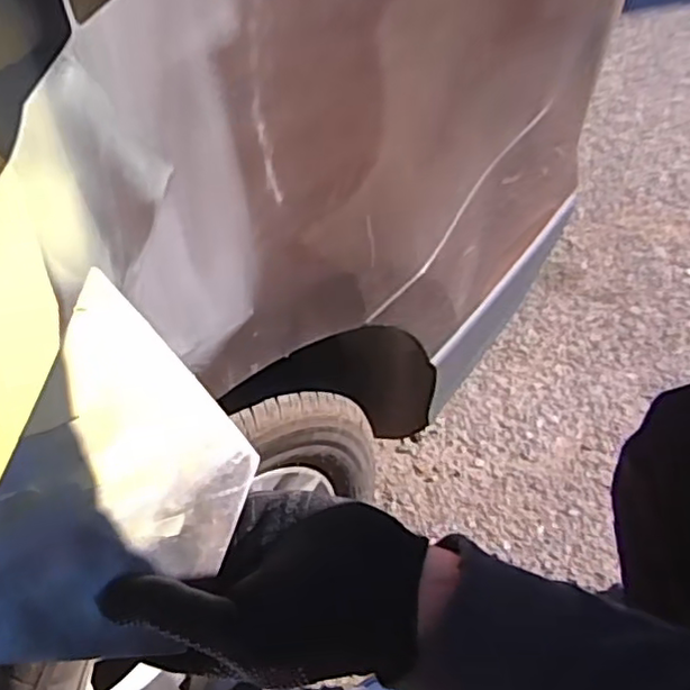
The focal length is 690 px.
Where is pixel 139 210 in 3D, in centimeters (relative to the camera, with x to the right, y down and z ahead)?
(-12.6, -7.8, 43.1)

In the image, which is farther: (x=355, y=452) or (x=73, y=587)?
(x=355, y=452)

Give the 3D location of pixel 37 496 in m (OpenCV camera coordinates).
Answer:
(-0.128, 0.062, 0.266)

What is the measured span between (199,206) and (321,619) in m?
0.283

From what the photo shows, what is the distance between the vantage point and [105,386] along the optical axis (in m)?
0.295

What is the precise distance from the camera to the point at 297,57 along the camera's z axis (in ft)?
1.698

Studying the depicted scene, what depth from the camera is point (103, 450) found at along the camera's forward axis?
28.7 centimetres

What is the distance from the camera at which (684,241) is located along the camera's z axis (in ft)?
6.970

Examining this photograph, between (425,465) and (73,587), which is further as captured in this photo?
(425,465)

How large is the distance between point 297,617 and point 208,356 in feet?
0.853

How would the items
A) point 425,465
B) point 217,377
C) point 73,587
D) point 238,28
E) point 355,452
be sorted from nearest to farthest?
point 73,587 → point 238,28 → point 217,377 → point 355,452 → point 425,465

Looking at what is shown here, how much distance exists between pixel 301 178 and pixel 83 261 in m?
0.200

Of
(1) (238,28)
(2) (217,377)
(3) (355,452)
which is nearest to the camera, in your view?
(1) (238,28)

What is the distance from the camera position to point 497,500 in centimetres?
139.0

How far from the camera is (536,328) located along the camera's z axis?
1.808 meters

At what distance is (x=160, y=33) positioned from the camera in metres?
0.407

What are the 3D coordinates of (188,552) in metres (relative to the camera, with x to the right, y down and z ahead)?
(-0.072, 0.095, 0.301)

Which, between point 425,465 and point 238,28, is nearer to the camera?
point 238,28

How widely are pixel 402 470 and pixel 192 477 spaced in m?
1.154

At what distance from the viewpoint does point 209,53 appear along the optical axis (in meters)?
0.447

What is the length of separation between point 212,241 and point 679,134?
2393 mm

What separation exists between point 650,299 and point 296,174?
156.5cm

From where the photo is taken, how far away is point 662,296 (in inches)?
76.04
